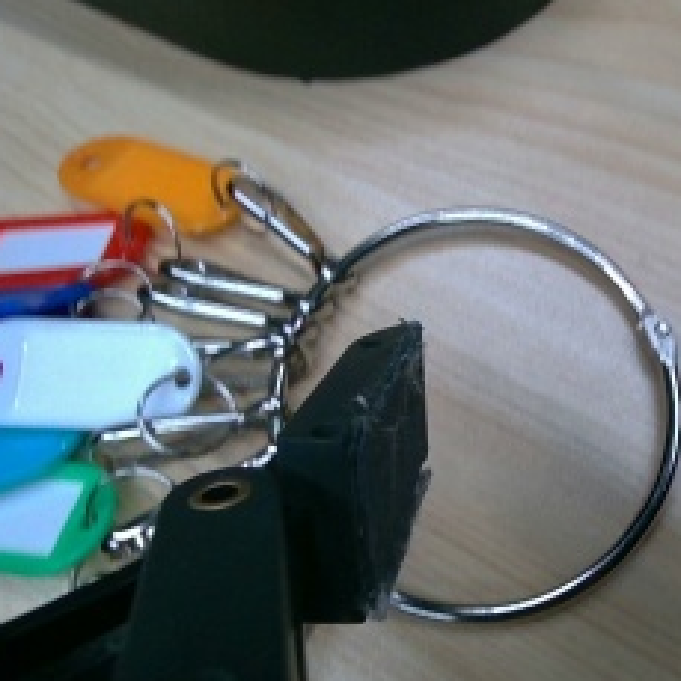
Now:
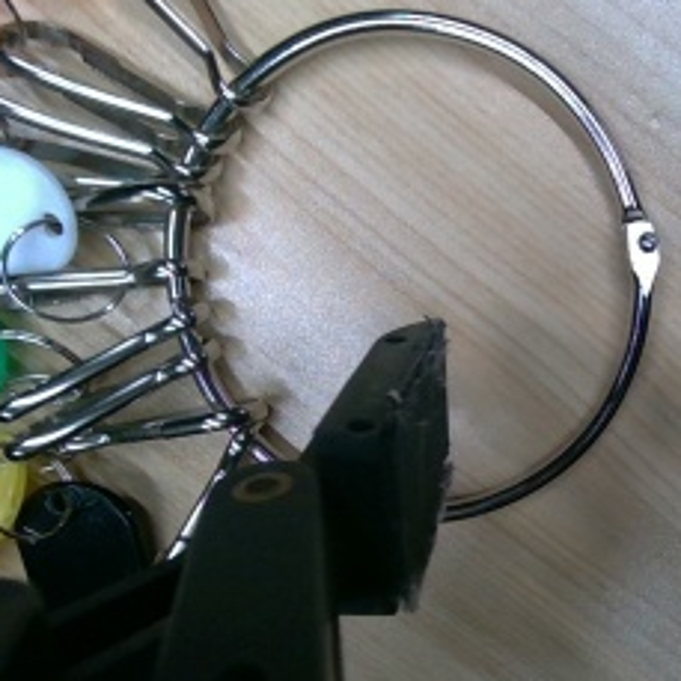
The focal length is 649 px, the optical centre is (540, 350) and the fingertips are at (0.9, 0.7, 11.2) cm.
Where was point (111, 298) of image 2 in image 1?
[222, 435]
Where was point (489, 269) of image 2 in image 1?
[537, 380]
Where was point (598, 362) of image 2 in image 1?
[645, 439]
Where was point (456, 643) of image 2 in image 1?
out of view
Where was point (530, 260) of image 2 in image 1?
[570, 366]
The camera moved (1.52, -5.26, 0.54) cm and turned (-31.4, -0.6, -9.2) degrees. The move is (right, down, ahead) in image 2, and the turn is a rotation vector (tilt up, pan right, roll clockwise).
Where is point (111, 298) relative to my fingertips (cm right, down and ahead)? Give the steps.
Match in image 1: (222, 435)
Lens distortion: small
Corrected for the turn = (222, 435) rotated by (31.4, 0.6, 9.2) degrees = (217, 4)
Disparity in y = 4 - 298 = -294 px
Pixels from centre = 4 - 350 = -346 px
Depth = (focal length * move down - pixels from centre * move ahead) / disparity = (649 * (-5.26) - (-346) * 0.54) / (-294) = (-3413.74 - (-186.84)) / (-294) = -3226.9 / (-294) = 11.0 cm
Right of the camera = (x - centre x) * depth / focal length = (111 - 540) * 11.0 / 649 = -7.3 cm
Down from the camera = (y - centre y) * depth / focal length = (298 - 350) * 11.0 / 649 = -0.9 cm
Offset = (right, down, depth) - fingertips = (-7.3, -0.9, 11.0) - (0.9, 0.7, 11.2) = (-8.2, -1.6, -0.2) cm
Between the fingers? no
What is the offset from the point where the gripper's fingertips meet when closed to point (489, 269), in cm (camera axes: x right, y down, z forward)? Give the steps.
Match in image 1: (537, 380)
Lens distortion: small
Corrected for the turn = (537, 380) rotated by (31.4, 0.6, 9.2) degrees = (571, -5)
Disparity in y = -5 - 269 = -274 px
Pixels from centre = -5 - 350 = -355 px
Depth = (focal length * move down - pixels from centre * move ahead) / disparity = (649 * (-5.26) - (-355) * 0.54) / (-274) = (-3413.74 - (-191.7)) / (-274) = -3222.04 / (-274) = 11.8 cm
Right of the camera = (x - centre x) * depth / focal length = (489 - 540) * 11.8 / 649 = -0.9 cm
Down from the camera = (y - centre y) * depth / focal length = (269 - 350) * 11.8 / 649 = -1.5 cm
Offset = (right, down, depth) - fingertips = (-0.9, -1.5, 11.8) - (0.9, 0.7, 11.2) = (-1.8, -2.2, 0.6) cm
Between the fingers? no
